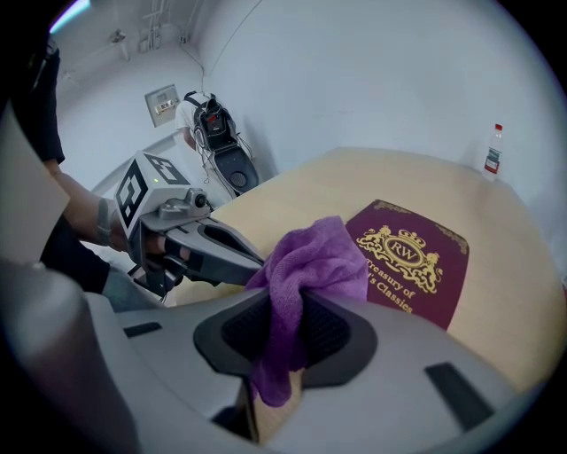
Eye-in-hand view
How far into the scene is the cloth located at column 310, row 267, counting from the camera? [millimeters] Around 106 mm.
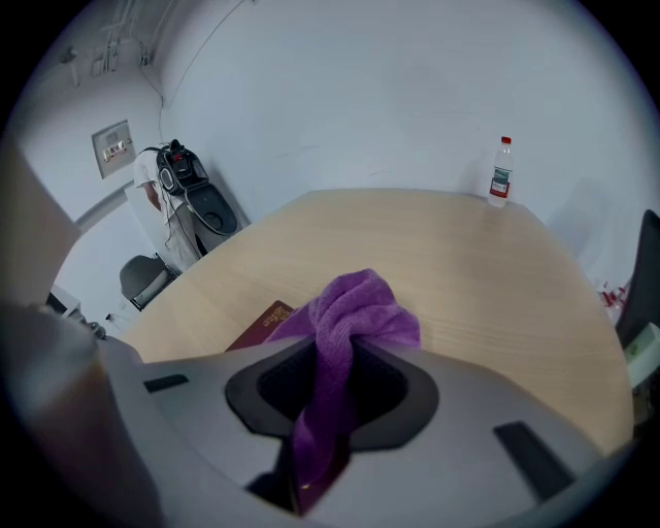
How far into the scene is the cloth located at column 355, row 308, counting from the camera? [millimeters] Around 108 mm.
